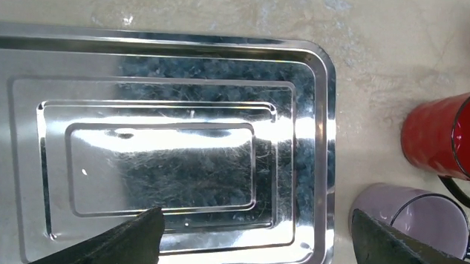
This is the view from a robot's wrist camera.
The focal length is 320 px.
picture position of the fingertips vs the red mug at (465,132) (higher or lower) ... lower
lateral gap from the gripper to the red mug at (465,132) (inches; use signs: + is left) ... -9
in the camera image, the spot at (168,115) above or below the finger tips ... above
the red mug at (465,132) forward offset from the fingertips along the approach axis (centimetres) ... 19
